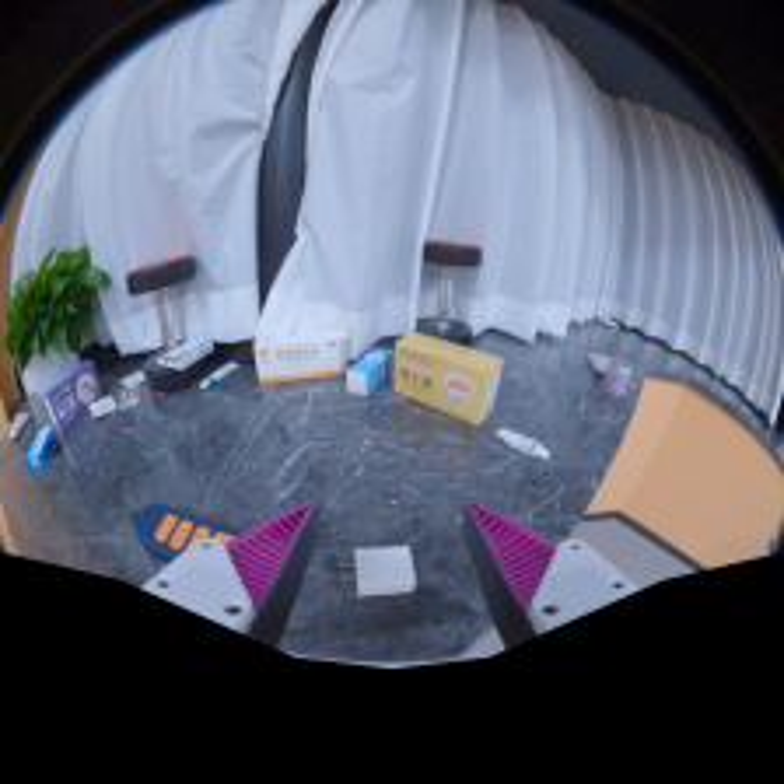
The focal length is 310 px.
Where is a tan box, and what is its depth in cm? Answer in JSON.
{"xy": [460, 383], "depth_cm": 47.5}
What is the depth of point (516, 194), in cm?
67.9
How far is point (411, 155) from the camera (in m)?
0.48
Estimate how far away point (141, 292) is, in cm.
40.2
